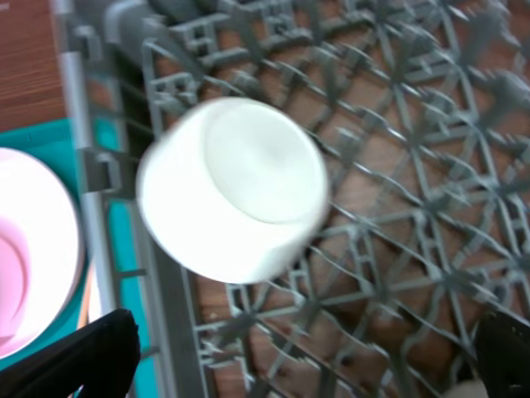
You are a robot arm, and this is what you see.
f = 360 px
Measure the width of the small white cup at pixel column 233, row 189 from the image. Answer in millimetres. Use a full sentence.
The width of the small white cup at pixel column 233, row 189 is 109 millimetres.

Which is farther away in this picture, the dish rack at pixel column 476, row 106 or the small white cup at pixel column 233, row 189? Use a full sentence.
Of the two, the dish rack at pixel column 476, row 106 and the small white cup at pixel column 233, row 189, the farther is the dish rack.

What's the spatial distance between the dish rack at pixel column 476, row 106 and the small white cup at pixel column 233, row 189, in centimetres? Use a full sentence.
A straight line from the dish rack at pixel column 476, row 106 to the small white cup at pixel column 233, row 189 would be 20.8 centimetres long.

